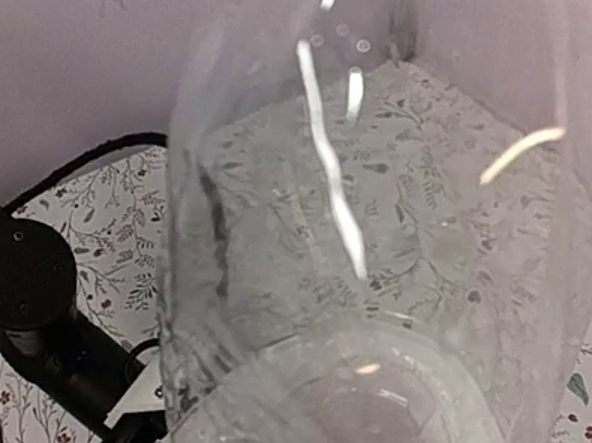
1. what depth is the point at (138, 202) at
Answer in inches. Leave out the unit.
25
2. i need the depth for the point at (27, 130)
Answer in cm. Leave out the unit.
66
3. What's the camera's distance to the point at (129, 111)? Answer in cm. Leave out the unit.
72
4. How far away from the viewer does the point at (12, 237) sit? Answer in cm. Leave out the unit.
24
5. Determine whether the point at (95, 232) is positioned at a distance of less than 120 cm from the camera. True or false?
True
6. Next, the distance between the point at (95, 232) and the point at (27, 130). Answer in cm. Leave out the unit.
21
